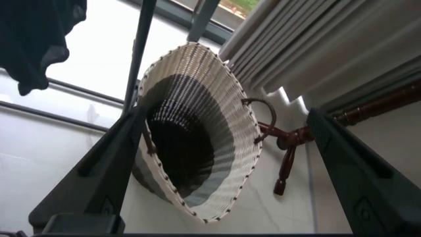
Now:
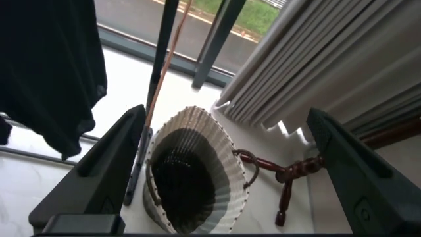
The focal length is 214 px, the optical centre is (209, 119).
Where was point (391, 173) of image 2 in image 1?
on the gripper
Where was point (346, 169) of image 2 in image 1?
on the gripper
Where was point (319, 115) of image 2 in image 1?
on the gripper
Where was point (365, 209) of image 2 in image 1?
on the gripper
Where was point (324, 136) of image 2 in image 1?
on the gripper
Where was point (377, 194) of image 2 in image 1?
on the gripper
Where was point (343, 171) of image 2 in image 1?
on the gripper
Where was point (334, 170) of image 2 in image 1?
on the gripper
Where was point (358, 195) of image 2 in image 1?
on the gripper
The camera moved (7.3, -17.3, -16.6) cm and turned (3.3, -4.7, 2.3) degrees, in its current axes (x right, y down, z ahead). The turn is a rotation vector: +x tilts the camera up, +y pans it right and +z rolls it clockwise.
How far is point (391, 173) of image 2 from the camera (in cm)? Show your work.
In image 1: it moves with the camera, so can't triangulate
Estimated depth ≈ 13.4 cm
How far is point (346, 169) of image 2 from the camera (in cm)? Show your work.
In image 1: it moves with the camera, so can't triangulate
Estimated depth ≈ 15.4 cm
